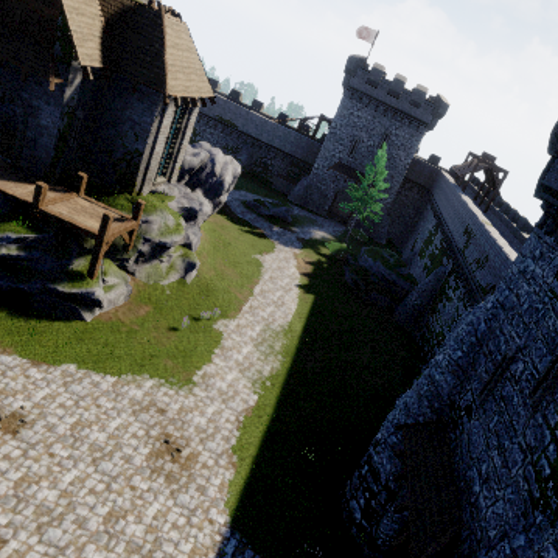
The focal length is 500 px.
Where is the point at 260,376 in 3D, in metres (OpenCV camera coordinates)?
(-0.76, 4.91, 25.05)

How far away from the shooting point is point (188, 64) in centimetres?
2865

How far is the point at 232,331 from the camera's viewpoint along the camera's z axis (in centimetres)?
2781

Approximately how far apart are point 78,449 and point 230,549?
19.9 feet

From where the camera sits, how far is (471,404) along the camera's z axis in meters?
14.5

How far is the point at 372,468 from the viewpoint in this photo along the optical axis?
18.6m

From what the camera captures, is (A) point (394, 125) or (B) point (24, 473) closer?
(B) point (24, 473)

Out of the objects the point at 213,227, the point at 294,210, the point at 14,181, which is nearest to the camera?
the point at 14,181

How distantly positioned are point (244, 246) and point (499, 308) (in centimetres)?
2608

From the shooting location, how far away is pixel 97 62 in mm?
24704

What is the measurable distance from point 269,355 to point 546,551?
19383 mm

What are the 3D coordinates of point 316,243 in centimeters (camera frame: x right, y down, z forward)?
(385, -335, 4746)

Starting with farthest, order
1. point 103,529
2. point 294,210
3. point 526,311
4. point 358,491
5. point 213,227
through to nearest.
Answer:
point 294,210 > point 213,227 > point 358,491 > point 103,529 > point 526,311

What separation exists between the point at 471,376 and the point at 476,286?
494 inches

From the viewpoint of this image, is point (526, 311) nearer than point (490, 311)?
Yes

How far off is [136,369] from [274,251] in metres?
21.2

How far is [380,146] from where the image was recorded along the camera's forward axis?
55.1m

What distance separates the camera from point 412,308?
37.4 m

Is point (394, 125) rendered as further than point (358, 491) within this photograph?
Yes

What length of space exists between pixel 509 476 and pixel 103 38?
2561 cm

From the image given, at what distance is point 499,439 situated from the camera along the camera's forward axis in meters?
12.0

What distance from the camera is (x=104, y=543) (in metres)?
15.0

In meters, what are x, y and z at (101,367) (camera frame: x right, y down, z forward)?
(-7.07, 3.68, 21.61)
